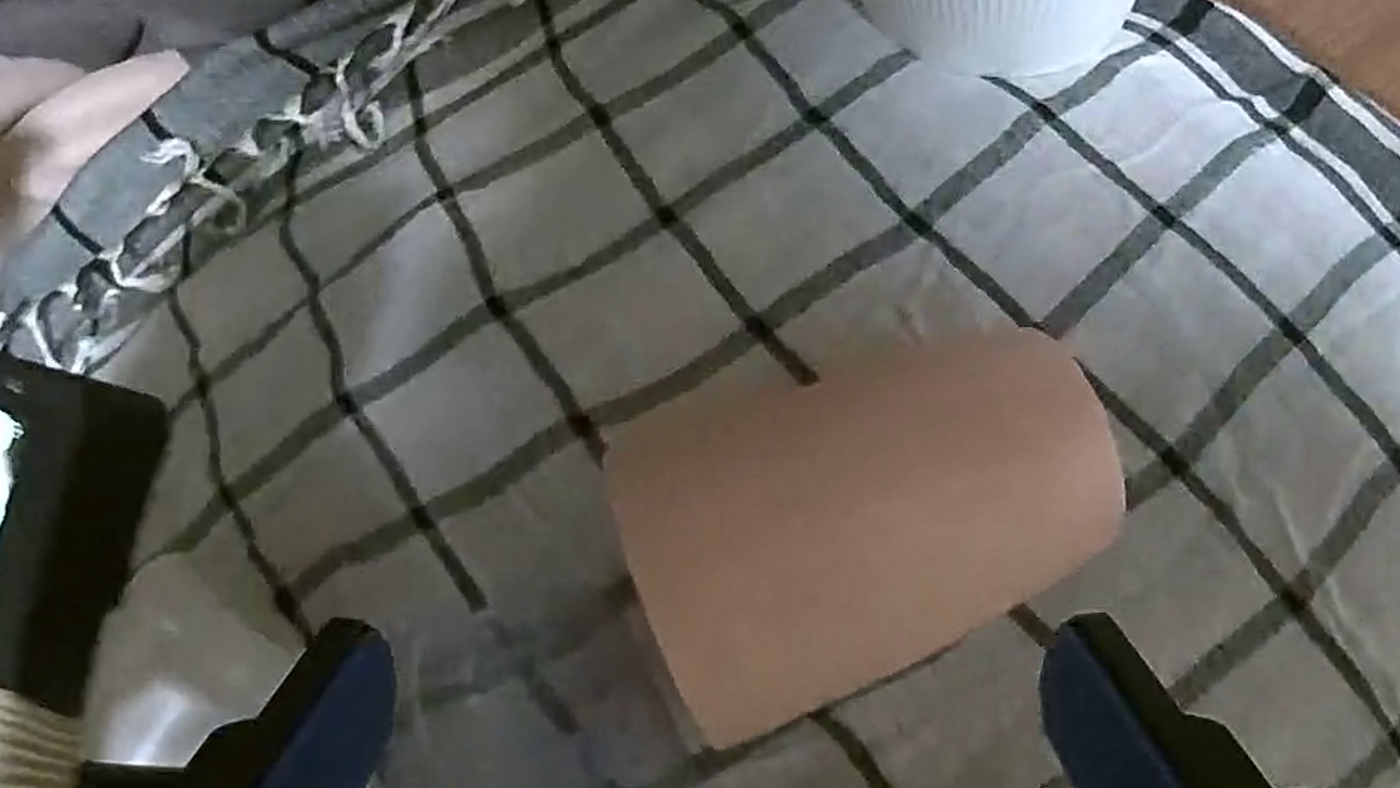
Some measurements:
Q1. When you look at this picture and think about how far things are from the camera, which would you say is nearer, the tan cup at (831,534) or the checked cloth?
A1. the tan cup

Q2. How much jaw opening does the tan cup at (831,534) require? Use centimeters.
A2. 6.6 centimetres

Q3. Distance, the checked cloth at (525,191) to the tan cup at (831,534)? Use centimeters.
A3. 18.9 centimetres

